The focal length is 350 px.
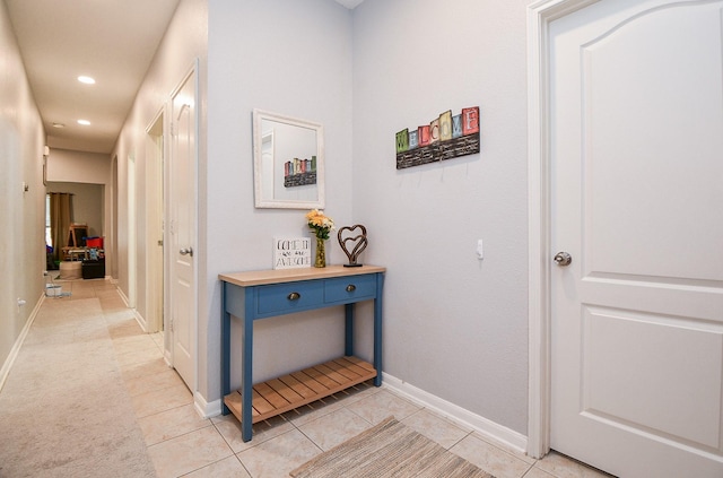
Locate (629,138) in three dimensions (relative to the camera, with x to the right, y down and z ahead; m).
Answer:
(1.10, -0.41, 1.44)

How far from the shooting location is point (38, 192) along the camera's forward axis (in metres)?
4.68

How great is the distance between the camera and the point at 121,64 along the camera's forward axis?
3537 millimetres

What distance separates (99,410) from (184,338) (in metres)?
0.58

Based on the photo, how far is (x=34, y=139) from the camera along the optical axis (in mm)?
4273

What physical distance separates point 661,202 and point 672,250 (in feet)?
0.61

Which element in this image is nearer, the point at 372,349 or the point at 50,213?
the point at 372,349

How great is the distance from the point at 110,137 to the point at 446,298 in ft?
22.6

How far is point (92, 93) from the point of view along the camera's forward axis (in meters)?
4.30

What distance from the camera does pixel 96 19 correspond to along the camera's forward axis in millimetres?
2814

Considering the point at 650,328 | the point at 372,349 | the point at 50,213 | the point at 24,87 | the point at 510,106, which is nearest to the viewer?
the point at 650,328

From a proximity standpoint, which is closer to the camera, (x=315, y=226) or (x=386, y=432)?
(x=386, y=432)

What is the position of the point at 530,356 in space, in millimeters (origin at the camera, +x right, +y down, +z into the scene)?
(794, 552, 1650)

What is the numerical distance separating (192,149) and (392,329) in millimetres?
1732

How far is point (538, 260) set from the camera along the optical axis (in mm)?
1624

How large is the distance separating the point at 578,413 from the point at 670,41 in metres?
1.57

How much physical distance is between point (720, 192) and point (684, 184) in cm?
10

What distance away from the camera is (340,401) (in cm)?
219

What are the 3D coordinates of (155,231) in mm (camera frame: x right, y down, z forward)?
(-2075, -80, 3535)

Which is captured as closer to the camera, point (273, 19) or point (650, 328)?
point (650, 328)

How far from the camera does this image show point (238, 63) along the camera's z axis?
6.88 feet

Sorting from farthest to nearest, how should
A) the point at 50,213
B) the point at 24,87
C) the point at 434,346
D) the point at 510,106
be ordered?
the point at 50,213
the point at 24,87
the point at 434,346
the point at 510,106

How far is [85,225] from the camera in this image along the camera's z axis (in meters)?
8.92
